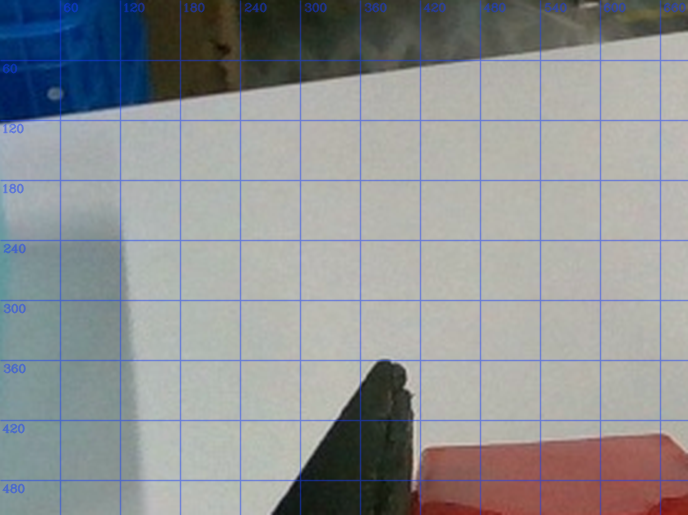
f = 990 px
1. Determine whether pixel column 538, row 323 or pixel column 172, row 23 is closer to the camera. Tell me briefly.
Pixel column 538, row 323 is closer.
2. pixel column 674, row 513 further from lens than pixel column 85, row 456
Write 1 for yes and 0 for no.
0
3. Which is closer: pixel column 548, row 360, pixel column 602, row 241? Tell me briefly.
Pixel column 548, row 360, it seems.
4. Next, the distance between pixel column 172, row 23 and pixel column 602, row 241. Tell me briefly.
Approximately 77.0 cm.
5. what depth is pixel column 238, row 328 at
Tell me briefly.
About 52.6 cm.
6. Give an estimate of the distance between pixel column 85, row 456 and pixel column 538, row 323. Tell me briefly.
That's roughly 23.0 cm.
